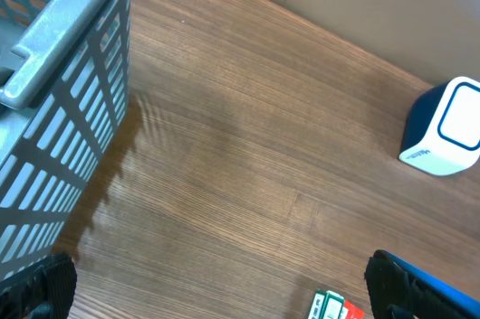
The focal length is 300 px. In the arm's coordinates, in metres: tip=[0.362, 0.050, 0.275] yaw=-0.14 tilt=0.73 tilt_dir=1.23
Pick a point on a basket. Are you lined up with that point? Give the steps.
Basket: pixel (32, 58)
Going straight down, the gripper lands at: (179, 246)
Gap right in the image ≈ -0.070 m
Gap up in the image ≈ 0.073 m
Image right, in the arm's axes = (cos(yaw), sin(yaw)) = (cos(-0.14), sin(-0.14)) = (0.990, -0.140)
Image up, in the arm's axes = (-sin(yaw), cos(yaw)) = (0.140, 0.990)
Move = gap right × image right + gap up × image up = -0.070 × (0.990, -0.140) + 0.073 × (0.140, 0.990) = (-0.059, 0.082) m
New position = tip + move = (0.362, 0.050) + (-0.059, 0.082) = (0.303, 0.132) m
Distance to move = √((-0.059)² + 0.082²) = 0.101 m
Lined up (within 0.02 m)? 0.101 ≥ 0.02, so no
